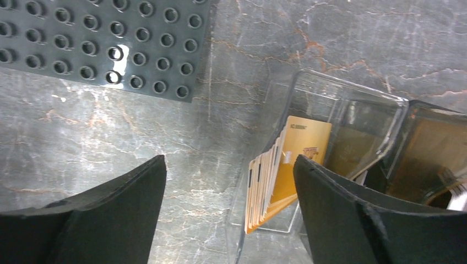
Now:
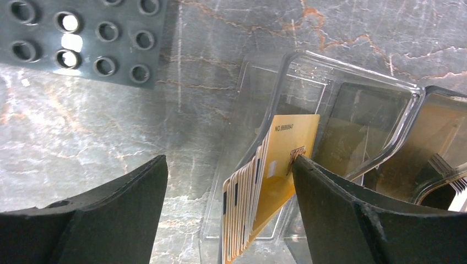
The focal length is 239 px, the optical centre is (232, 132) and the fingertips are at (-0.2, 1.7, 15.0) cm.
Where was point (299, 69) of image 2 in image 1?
[304, 83]
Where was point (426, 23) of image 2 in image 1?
[418, 50]
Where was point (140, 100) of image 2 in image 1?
[180, 111]
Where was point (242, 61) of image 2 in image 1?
[257, 83]
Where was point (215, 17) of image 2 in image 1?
[237, 51]
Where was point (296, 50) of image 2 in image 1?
[300, 70]
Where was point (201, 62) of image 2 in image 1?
[226, 84]
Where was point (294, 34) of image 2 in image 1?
[299, 62]
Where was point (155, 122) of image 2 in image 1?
[190, 129]
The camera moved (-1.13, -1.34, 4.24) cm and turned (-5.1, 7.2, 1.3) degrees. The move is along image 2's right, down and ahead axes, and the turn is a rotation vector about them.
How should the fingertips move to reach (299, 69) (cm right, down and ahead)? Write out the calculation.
In image 1: (304, 83)
Lens distortion: small
Corrected for the turn = (304, 83) rotated by (5.1, -7.2, -1.3) degrees = (272, 61)
Shift in x = 272 - 299 = -27 px
Pixels from centre = 272 - 232 = 40 px
Depth = (focal length · move right - pixels from centre · move ahead) / shift = (239 · (-1.13) - 40 · 4.24) / (-27) = (-270.07 - 169.6) / (-27) = -439.67 / (-27) = 16.3 cm
Right of the camera = (x - centre x) · depth / focal length = (299 - 232) · 16.3 / 239 = 4.6 cm
Down from the camera = (y - centre y) · depth / focal length = (69 - 132) · 16.3 / 239 = -4.3 cm
From the fingertips = (right, down, depth) - fingertips = (4.6, -4.3, 16.3) - (-0.2, 1.7, 15.0) = (4.8, -6.0, 1.3) cm
Between the fingers? no
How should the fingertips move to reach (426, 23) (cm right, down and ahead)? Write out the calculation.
In image 1: (418, 50)
Lens distortion: small
Corrected for the turn = (418, 50) rotated by (5.1, -7.2, -1.3) degrees = (377, 30)
Shift in x = 377 - 426 = -49 px
Pixels from centre = 377 - 232 = 145 px
Depth = (focal length · move right - pixels from centre · move ahead) / shift = (239 · (-1.13) - 145 · 4.24) / (-49) = (-270.07 - 614.8) / (-49) = -884.87 / (-49) = 18.1 cm
Right of the camera ≈ 14.9 cm
Down from the camera ≈ -8.4 cm
From the fingertips = (right, down, depth) - fingertips = (14.9, -8.4, 18.1) - (-0.2, 1.7, 15.0) = (15.1, -10.1, 3.1) cm
Between the fingers? no
